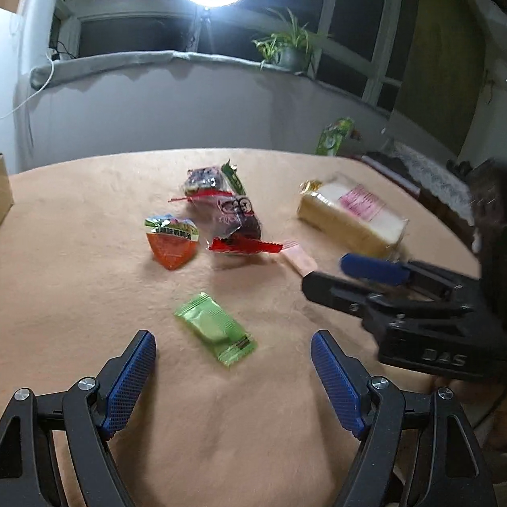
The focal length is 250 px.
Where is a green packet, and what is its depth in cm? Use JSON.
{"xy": [221, 333], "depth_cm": 13.3}
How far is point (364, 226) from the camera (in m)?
0.198
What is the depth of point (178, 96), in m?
0.611
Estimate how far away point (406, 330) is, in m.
0.085
